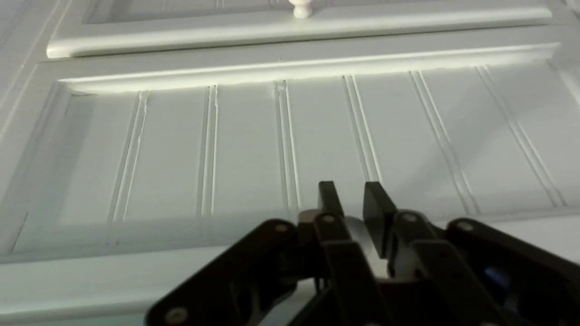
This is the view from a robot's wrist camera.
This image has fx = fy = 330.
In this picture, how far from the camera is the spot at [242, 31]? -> around 12.1 in
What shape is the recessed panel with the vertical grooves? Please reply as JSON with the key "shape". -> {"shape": "rectangular"}
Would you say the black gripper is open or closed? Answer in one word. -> Open
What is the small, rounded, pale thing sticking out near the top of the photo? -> A white knob
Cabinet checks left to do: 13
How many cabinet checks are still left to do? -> There are 13 cabinet checks left to do.
